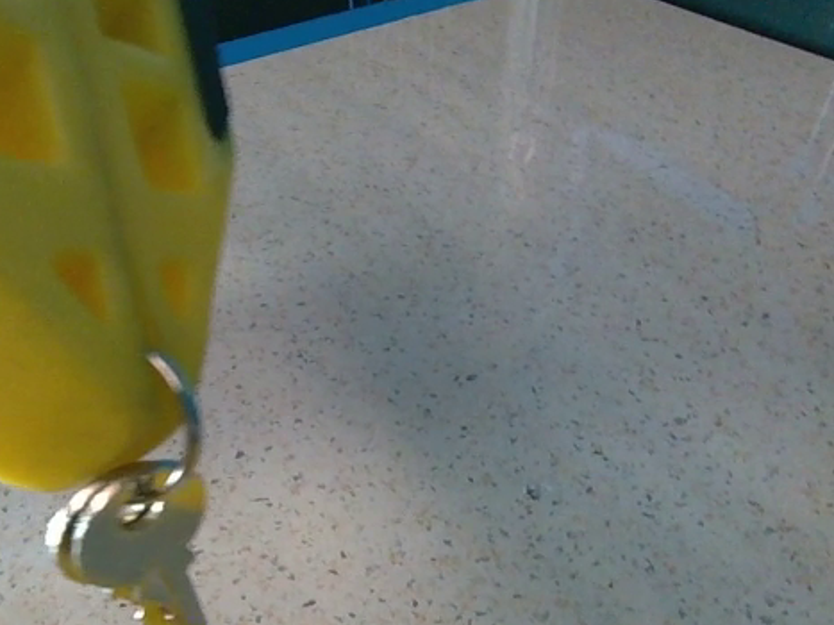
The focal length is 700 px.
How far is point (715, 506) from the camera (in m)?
0.253
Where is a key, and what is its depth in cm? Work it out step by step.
Pixel: (152, 572)
Edge pixels: (71, 496), (202, 494)
Span in pixels = sqrt((202 - 71)**2 + (496 - 494)**2) = 131 px
Physical span ~ 1.2 cm
Depth = focal length * physical span / span in pixels = 700 * 1.2 / 131 = 6.4 cm
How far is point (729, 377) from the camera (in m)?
0.295
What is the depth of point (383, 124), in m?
0.475
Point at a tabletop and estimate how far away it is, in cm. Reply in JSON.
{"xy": [509, 331], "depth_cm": 32.4}
